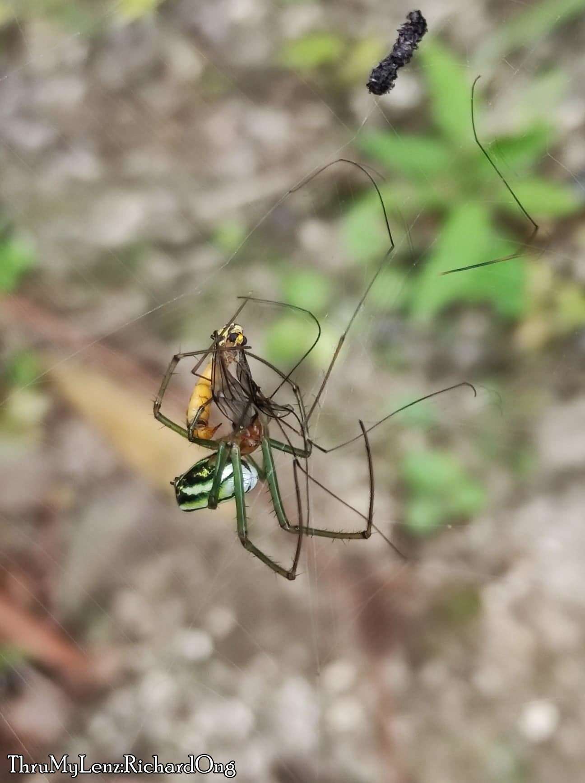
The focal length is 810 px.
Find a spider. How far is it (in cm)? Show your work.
Location: (253, 428)
Edges: (244, 547), (316, 171)
Size in the image = sqrt((316 - 244)^2 + (547 - 171)^2) = 383 px
Real size: about 3.2 cm
Distance from the camera = focal length * real size / size in the image = 810 * 3.2 / 383 = 6.8 cm
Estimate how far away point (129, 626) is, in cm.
8.8
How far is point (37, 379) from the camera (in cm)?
8.3
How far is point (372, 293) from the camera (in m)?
0.073
